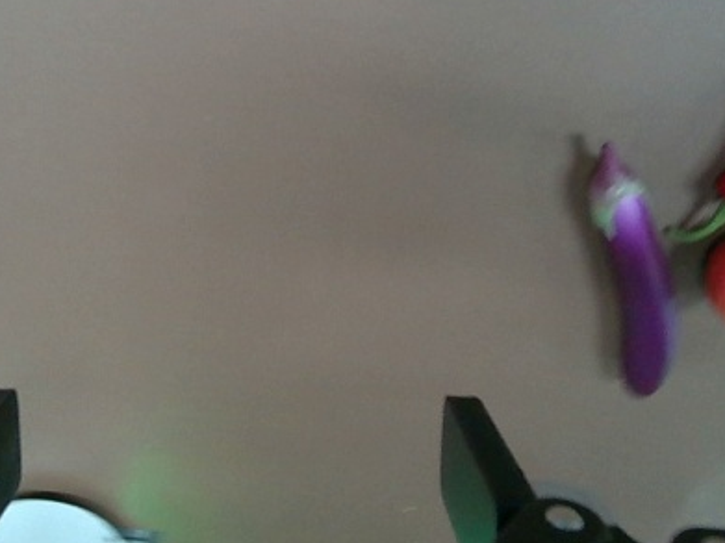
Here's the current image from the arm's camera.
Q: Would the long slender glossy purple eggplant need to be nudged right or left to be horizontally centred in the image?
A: Left.
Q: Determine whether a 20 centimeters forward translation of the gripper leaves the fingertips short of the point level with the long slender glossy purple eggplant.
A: Yes.
